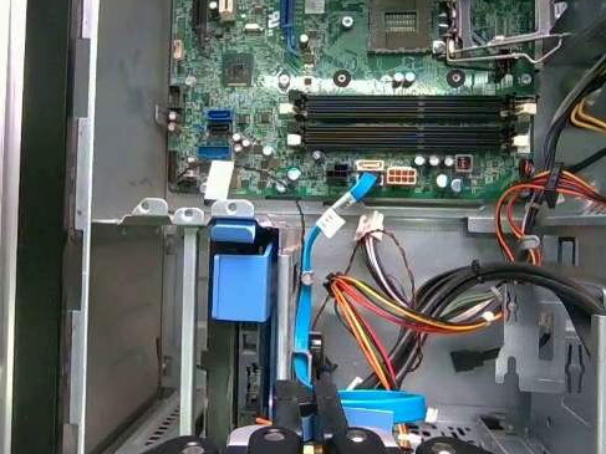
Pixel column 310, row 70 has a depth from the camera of three hundred thirty-three millimetres.
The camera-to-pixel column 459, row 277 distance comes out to two hundred ninety-two millimetres.
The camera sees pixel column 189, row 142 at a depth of three hundred thirty-seven millimetres.
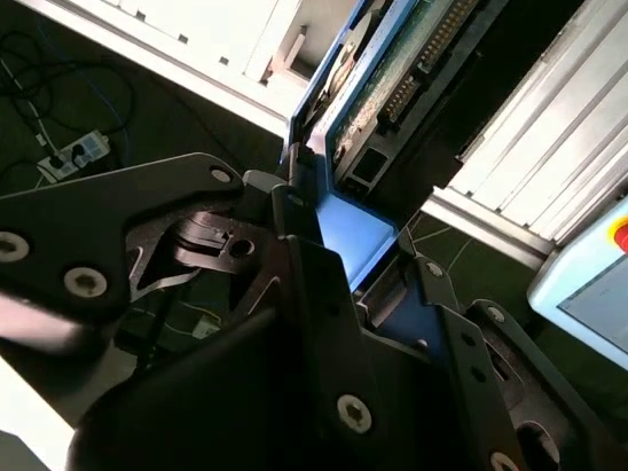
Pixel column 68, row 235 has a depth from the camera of seventy-two millimetres.
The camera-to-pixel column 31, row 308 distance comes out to sixty-one millimetres.
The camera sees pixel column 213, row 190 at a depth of one hundred two millimetres.
